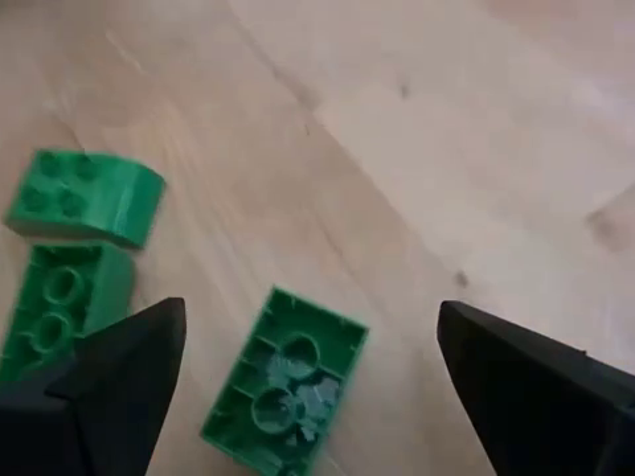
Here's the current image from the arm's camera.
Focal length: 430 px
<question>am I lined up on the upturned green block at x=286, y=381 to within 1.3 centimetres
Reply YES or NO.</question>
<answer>NO.</answer>
